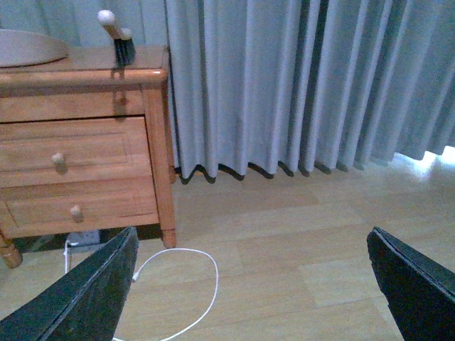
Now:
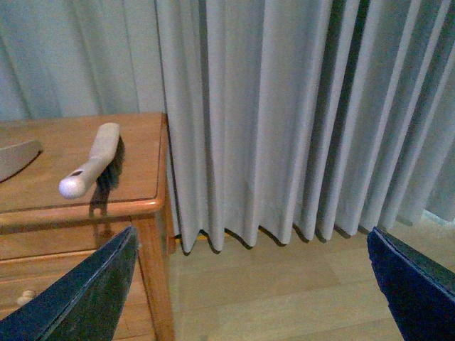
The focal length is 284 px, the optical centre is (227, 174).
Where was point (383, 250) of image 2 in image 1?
on the gripper
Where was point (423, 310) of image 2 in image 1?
on the gripper
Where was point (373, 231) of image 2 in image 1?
on the gripper
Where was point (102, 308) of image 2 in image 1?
on the gripper
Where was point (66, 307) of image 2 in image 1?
on the gripper
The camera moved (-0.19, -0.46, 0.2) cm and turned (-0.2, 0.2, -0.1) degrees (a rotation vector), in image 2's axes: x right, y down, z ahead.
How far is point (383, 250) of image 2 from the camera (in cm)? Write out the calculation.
In image 1: it moves with the camera, so can't triangulate
Depth by eye ≈ 9.2 cm
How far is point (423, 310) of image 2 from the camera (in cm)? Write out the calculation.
In image 1: it moves with the camera, so can't triangulate
Depth by eye ≈ 7.6 cm
